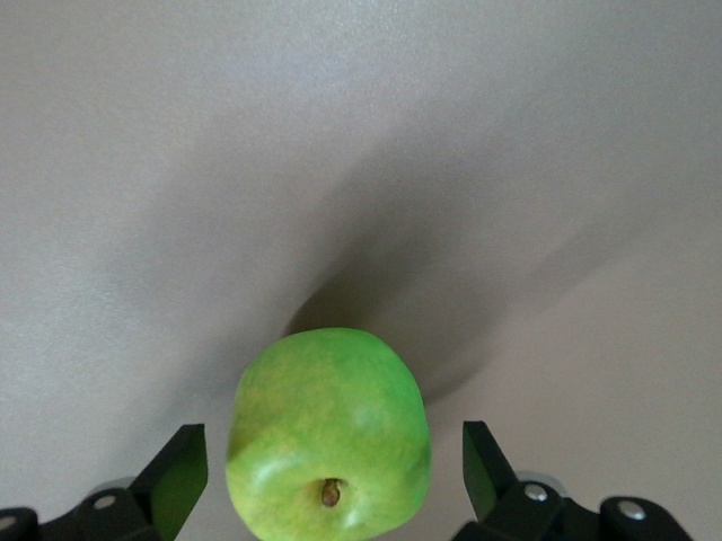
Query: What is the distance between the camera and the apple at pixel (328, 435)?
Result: 144 millimeters
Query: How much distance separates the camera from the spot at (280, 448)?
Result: 146 millimeters
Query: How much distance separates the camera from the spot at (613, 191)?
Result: 181 millimeters
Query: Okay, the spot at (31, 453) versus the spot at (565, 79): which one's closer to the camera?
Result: the spot at (565, 79)
